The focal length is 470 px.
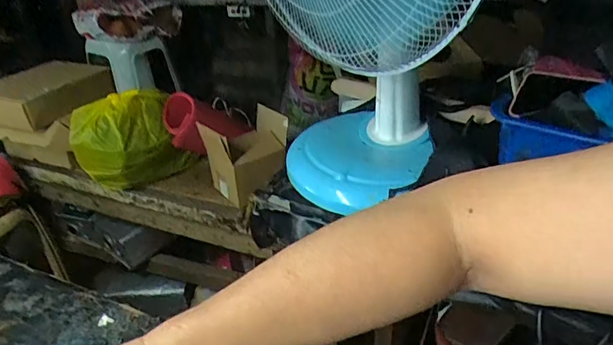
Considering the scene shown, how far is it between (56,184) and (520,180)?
1.307 m

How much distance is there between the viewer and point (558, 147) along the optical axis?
52.0 cm

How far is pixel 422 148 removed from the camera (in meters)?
0.708

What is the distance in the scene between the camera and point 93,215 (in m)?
1.287

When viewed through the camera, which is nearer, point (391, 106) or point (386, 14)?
point (386, 14)

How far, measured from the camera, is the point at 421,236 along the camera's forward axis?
11.62 inches

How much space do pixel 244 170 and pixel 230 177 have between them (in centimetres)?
4.5

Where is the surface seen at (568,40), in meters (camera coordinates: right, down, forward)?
(0.343, -0.173, 0.615)

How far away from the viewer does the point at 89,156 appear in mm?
1050

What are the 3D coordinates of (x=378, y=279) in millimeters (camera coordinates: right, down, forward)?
(45, 67, 294)

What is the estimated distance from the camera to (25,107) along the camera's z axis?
1089mm

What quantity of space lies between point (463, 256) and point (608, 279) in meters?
0.078

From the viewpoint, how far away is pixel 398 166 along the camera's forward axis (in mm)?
685

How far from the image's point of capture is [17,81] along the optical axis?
3.735ft

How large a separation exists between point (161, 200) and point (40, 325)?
2.388ft

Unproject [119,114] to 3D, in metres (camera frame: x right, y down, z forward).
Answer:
(-0.422, -0.131, 1.062)

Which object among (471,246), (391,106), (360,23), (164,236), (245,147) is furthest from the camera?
(164,236)

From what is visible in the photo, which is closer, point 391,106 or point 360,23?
point 360,23

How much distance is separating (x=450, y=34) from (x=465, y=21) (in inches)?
0.78

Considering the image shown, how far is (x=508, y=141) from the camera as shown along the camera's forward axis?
0.557 metres

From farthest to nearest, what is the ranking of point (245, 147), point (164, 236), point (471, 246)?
point (164, 236), point (245, 147), point (471, 246)

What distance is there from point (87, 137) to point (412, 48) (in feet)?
2.596

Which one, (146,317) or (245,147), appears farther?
(245,147)
